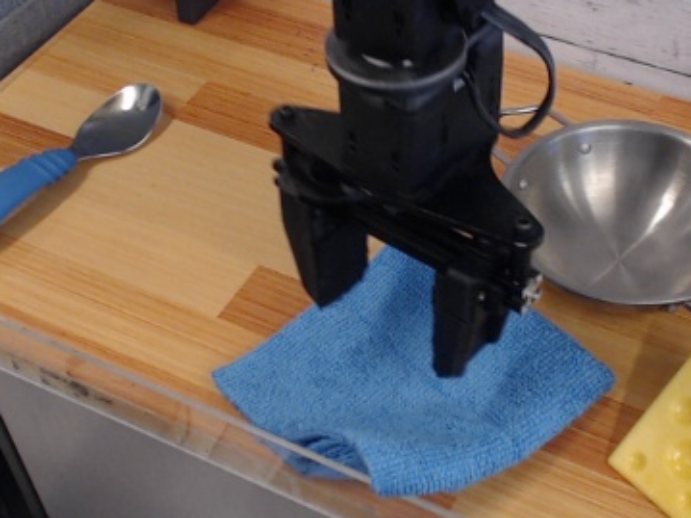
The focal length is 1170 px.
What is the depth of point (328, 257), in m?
0.396
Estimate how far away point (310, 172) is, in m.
0.378
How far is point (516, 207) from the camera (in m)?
0.342
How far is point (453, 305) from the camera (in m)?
0.350
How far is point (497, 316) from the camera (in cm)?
37.9
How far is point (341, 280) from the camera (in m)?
0.408
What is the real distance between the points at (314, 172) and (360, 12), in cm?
7.7
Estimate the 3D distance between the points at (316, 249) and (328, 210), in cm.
1.4
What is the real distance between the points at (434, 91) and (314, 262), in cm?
8.8
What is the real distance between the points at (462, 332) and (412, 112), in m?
0.072
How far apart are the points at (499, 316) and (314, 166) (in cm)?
7.7
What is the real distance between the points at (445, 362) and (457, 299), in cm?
3.2
